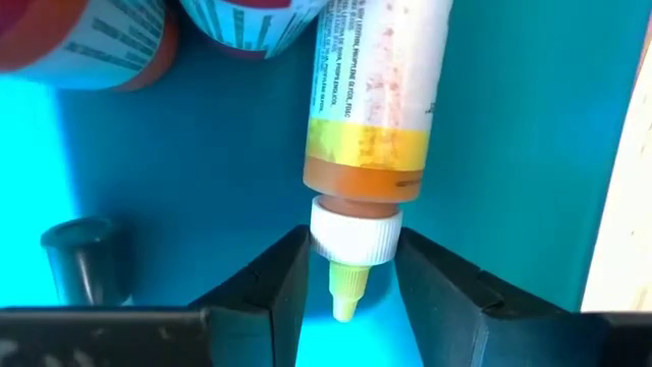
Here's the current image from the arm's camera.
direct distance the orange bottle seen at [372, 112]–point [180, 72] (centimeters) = 5.5
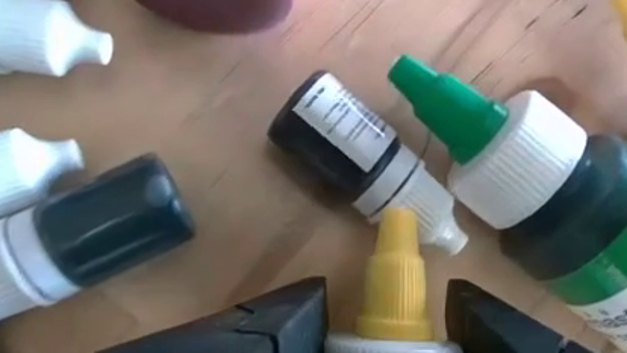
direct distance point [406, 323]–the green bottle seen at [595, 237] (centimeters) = 3.8
